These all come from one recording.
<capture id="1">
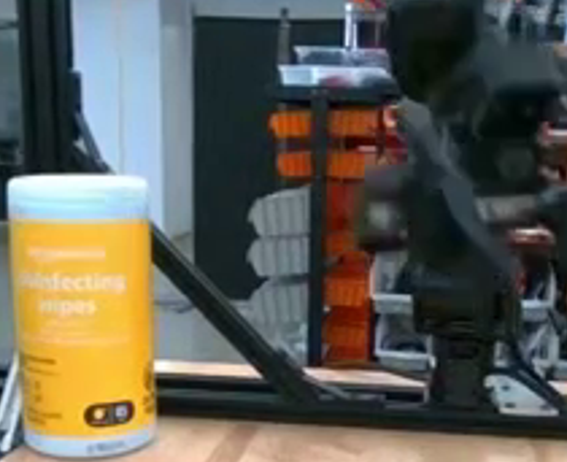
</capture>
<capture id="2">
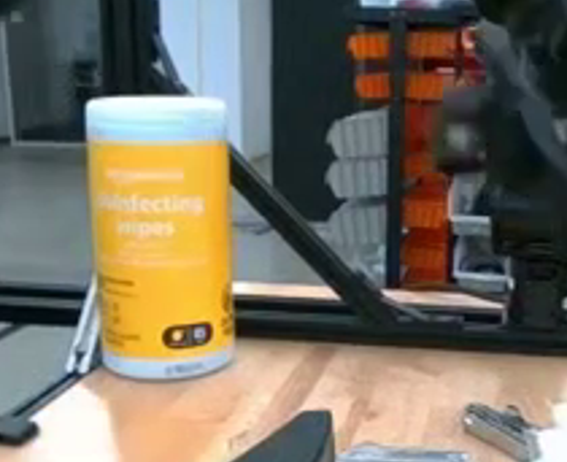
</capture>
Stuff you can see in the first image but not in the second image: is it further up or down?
up
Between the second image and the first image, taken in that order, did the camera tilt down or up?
up
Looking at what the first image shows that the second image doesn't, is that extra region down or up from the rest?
up
